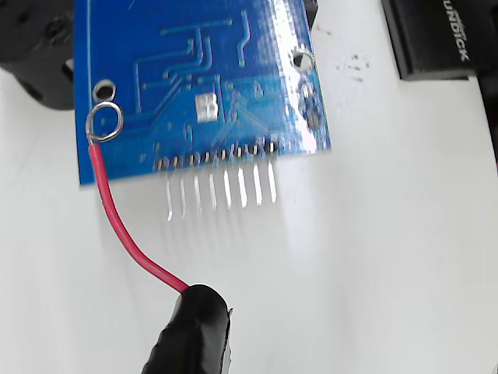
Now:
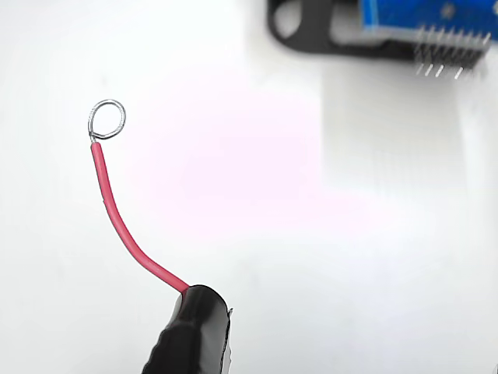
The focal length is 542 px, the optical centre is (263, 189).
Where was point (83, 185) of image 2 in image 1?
out of view
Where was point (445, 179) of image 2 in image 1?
[230, 274]
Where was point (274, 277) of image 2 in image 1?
out of view
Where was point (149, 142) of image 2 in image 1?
out of view
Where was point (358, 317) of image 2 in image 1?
out of view
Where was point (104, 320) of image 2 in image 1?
out of view
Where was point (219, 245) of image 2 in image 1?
out of view
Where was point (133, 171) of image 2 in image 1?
out of view
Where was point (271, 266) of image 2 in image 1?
out of view
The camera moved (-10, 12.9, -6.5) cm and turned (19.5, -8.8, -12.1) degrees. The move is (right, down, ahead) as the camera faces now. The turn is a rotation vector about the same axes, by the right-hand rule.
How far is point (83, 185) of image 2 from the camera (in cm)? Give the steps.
Match in image 1: out of view, so can't triangulate
Depth by eye ≈ 30.1 cm
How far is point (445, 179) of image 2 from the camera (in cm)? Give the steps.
Match in image 1: (230, 274)
Lens distortion: too large to triangulate
Depth by eye ≈ 29.2 cm
